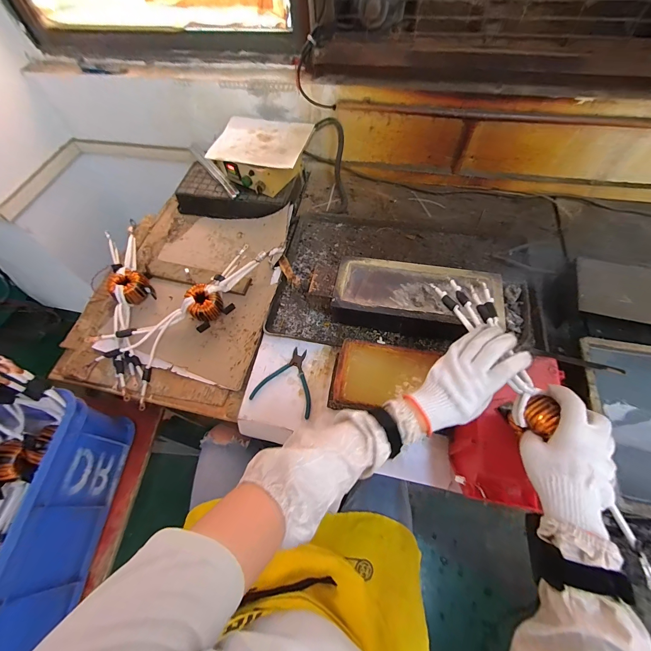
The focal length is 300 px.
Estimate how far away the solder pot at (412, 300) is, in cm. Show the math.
Opposite edges: (333, 290), (505, 310)
Physical size across the line of sight ≈ 37.7 cm
Apparent size = sqrt((505 - 333)^2 + (310 - 290)^2) = 173 px
Distance from the camera = focal length * physical size / apparent size = 300 * 37.7 / 173 = 65.4 cm
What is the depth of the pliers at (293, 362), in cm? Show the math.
Opposite edges: (306, 349), (306, 420)
Physical size across the line of sight ≈ 14.7 cm
Apparent size = 420 - 349 = 71 px
Distance from the camera = focal length * physical size / apparent size = 300 * 14.7 / 71 = 62.1 cm
